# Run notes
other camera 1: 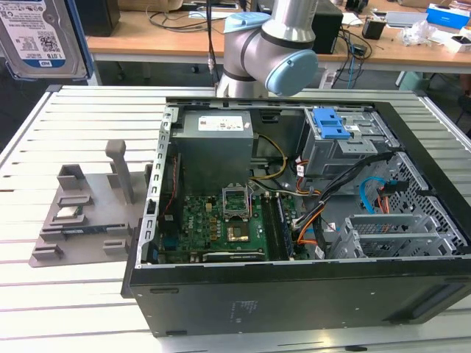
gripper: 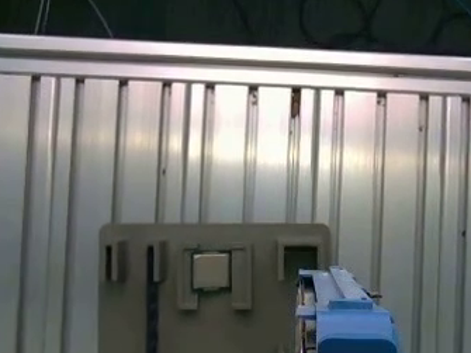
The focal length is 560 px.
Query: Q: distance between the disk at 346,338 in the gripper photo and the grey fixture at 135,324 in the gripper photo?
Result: 41.5 centimetres
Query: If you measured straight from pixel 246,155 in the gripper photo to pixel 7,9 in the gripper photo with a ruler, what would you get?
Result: That's roughly 116.3 centimetres.
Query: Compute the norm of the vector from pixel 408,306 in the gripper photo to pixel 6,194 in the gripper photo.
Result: Around 38.2 centimetres, point to point.
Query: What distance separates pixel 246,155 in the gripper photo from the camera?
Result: Roughly 52.1 centimetres.
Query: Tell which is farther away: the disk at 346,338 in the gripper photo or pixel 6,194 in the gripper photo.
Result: pixel 6,194 in the gripper photo
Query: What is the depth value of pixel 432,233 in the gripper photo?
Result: Maybe 49.9 centimetres.
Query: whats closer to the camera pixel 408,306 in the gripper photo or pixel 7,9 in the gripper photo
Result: Pixel 408,306 in the gripper photo is closest.
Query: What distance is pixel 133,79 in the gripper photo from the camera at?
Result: 53.7 centimetres, roughly.
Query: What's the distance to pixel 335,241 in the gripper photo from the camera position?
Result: That's 50.5 centimetres.
